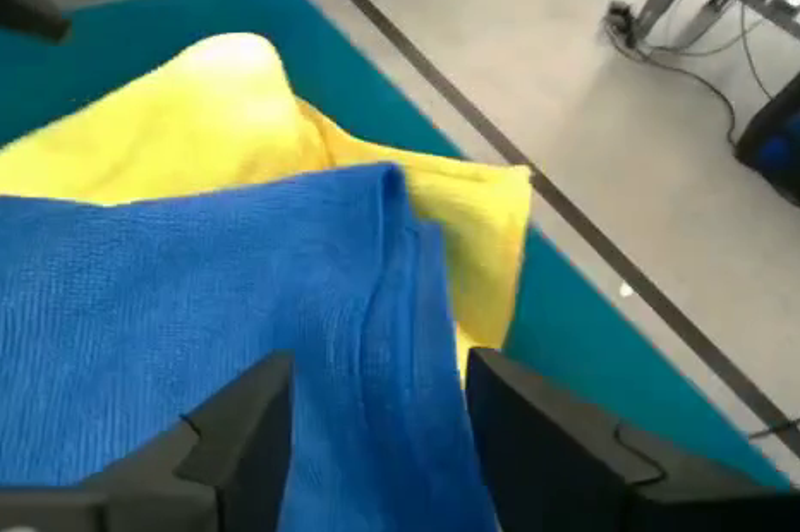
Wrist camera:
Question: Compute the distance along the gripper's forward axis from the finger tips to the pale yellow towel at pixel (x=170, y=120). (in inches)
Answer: 3.8 inches

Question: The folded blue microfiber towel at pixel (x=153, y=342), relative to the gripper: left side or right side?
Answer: Left

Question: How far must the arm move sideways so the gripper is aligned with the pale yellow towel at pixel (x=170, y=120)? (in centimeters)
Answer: 6.2 centimeters left

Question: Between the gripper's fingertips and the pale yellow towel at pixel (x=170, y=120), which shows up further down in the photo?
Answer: The gripper's fingertips

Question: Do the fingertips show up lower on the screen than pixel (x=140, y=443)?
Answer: No

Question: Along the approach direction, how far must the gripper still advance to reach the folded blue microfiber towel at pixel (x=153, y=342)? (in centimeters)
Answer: 3.0 centimeters

